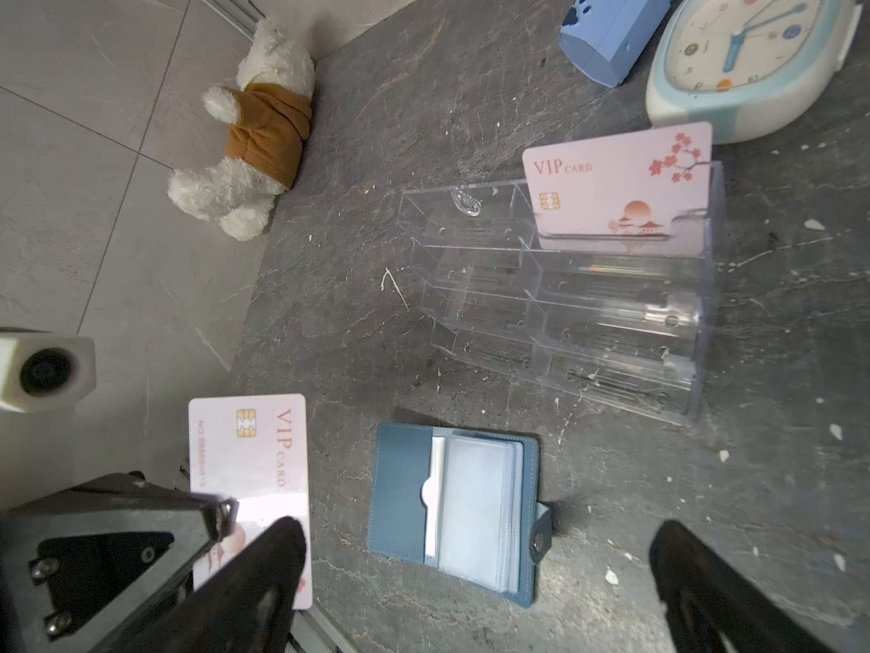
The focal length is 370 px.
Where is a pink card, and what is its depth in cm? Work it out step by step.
Location: (623, 184)
Edges: (531, 200), (709, 175)
Size in pixels = √((709 - 531)² + (200 - 175)²) = 180 px
Physical size ≈ 8.5 cm
Distance = focal length · physical size / size in pixels = 370 · 8.5 / 180 = 17.5 cm
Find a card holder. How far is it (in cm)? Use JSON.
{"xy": [478, 527], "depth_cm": 27.6}
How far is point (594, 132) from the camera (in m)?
0.300
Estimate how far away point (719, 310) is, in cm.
22.2
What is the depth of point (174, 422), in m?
0.637
